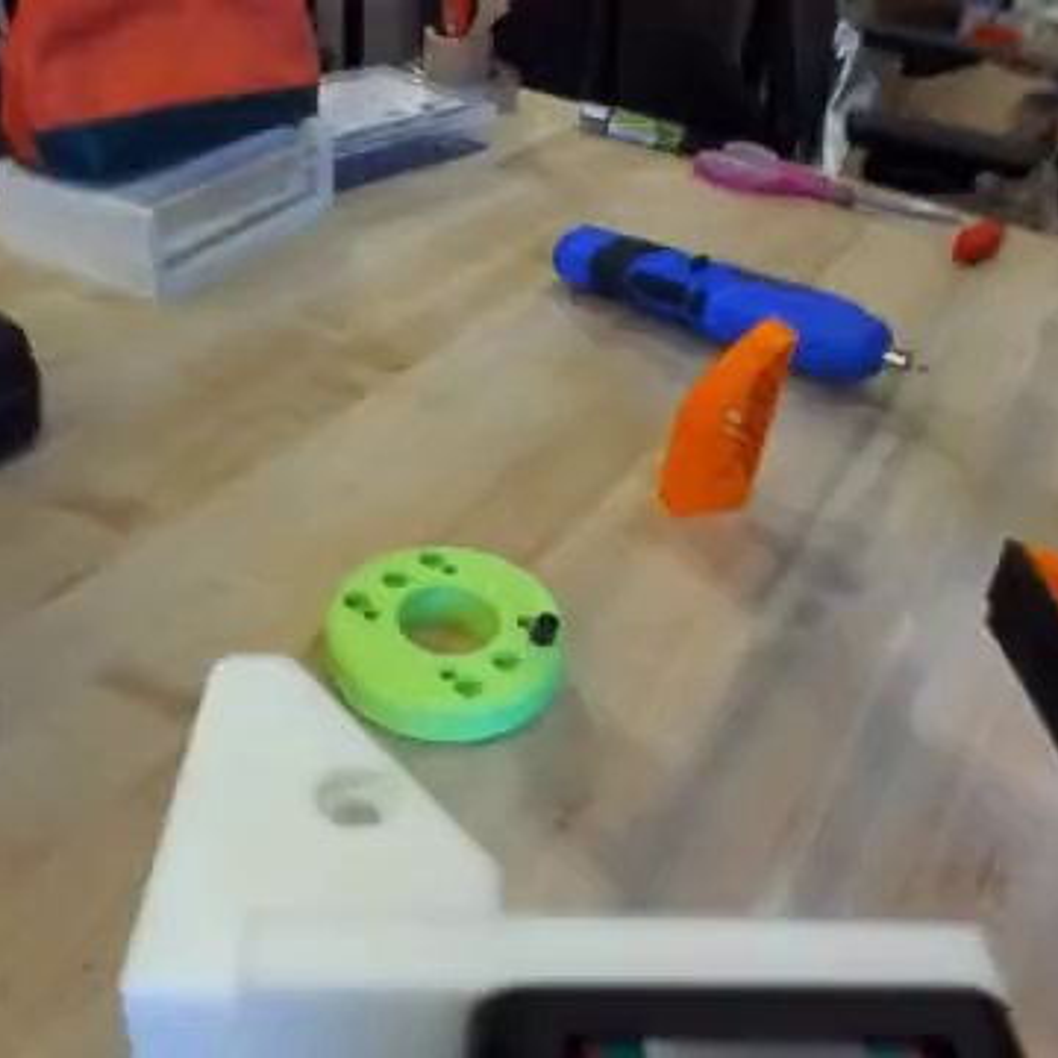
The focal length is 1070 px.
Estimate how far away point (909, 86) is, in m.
1.585
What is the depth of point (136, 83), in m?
0.588
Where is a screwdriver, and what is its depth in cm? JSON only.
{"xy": [718, 295], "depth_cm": 60.6}
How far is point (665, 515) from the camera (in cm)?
49.2
